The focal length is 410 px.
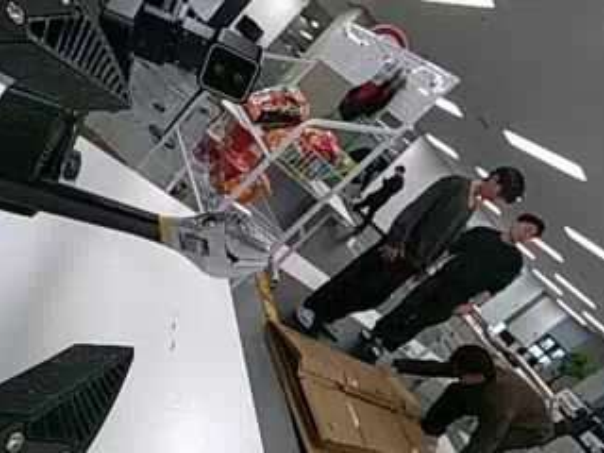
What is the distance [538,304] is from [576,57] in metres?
4.969

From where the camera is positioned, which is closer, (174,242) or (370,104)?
(174,242)

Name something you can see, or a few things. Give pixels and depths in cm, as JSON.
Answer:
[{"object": "wrench", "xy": [114, 208], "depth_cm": 21.2}]

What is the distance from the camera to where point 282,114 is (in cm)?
143.1

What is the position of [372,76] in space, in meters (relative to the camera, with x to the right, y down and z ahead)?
(0.233, -0.498, 1.365)

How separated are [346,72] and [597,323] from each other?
705.2cm

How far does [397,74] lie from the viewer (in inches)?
51.22

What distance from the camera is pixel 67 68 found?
13.6 cm

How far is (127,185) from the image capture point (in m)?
0.772

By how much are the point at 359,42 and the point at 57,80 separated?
160.8 centimetres

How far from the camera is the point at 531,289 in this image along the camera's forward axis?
7.166 m

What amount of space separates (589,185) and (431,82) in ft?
14.259

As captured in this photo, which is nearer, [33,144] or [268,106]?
[33,144]

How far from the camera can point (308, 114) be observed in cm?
151.6

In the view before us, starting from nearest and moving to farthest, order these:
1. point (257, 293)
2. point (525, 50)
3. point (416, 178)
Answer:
point (257, 293) < point (525, 50) < point (416, 178)

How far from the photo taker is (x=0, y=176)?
0.191 metres

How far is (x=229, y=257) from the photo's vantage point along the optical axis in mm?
231

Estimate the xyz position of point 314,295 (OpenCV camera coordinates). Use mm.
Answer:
(89, 516, 3090)
